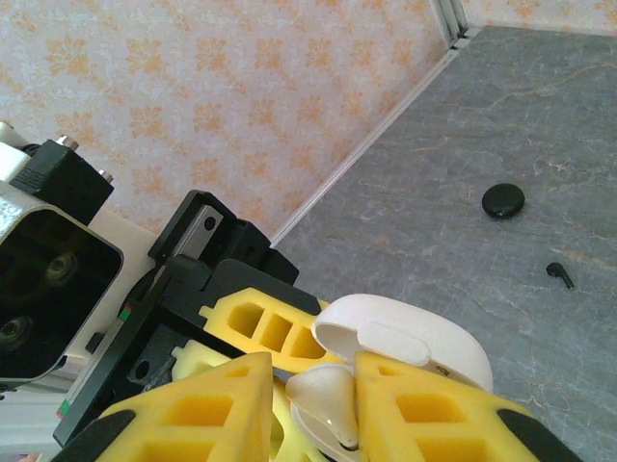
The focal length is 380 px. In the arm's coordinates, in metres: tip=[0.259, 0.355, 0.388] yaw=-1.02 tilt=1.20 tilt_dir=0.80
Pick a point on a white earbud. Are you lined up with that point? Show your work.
White earbud: at (327, 413)
Spot straight below the gripper: (313, 369)
Error right in the picture ≈ 0.004 m
Error up in the picture ≈ -0.011 m
Picture right, in the arm's axes = (cos(yaw), sin(yaw)) = (cos(-1.02), sin(-1.02)) = (0.523, -0.852)
Picture up, in the arm's axes = (-sin(yaw), cos(yaw)) = (0.852, 0.523)
Move = error right × picture right + error up × picture up = 0.004 × (0.523, -0.852) + (-0.011) × (0.852, 0.523) = (-0.007, -0.009) m
Target = tip + move = (0.259, 0.355) + (-0.007, -0.009) = (0.252, 0.346) m
Distance to move = √((-0.007)² + (-0.009)²) = 0.011 m
Lined up (within 0.02 m)? 0.011 < 0.02, so yes
